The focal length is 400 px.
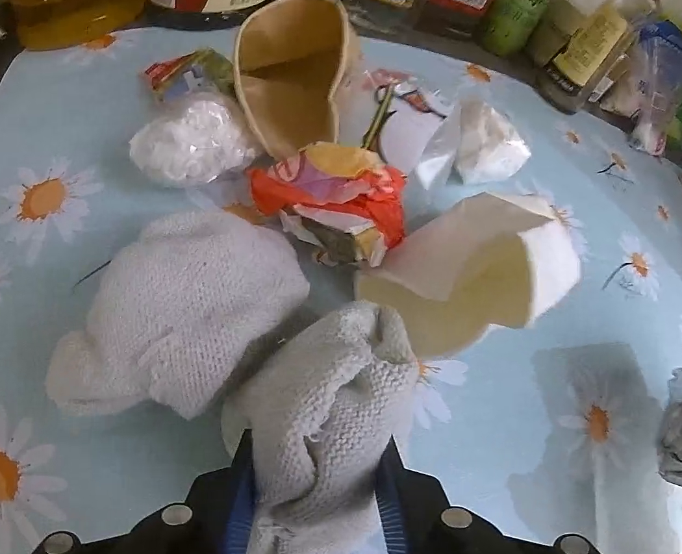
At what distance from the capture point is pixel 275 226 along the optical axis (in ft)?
0.604

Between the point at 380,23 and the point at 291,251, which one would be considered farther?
the point at 380,23

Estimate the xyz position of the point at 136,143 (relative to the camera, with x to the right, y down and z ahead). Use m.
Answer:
(-0.086, -0.061, 0.150)

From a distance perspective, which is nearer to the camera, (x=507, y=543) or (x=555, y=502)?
(x=507, y=543)

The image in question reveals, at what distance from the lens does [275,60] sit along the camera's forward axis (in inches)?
7.00

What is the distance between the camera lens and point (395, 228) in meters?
0.156

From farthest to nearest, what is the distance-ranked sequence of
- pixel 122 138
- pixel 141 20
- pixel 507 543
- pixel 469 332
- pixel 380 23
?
1. pixel 380 23
2. pixel 141 20
3. pixel 122 138
4. pixel 469 332
5. pixel 507 543

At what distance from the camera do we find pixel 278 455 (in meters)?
0.092

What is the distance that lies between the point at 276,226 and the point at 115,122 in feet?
0.389

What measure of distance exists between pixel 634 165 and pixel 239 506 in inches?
18.70

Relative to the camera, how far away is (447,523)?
0.225ft

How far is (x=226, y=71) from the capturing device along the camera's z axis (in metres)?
0.198

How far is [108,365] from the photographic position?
100 millimetres

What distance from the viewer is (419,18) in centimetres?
30.3

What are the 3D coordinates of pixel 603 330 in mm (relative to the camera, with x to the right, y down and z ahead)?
(171, 28, 218)

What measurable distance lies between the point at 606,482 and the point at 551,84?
335mm

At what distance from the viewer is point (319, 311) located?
0.564 feet

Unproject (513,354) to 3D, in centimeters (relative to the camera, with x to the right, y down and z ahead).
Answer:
(8.9, 3.7, 19.0)

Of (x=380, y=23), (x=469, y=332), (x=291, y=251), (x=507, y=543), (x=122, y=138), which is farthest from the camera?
(x=380, y=23)

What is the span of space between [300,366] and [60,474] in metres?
0.111

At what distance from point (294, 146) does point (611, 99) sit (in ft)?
1.424

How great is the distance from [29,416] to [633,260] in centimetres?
39.9

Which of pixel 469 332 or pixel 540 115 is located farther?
pixel 540 115
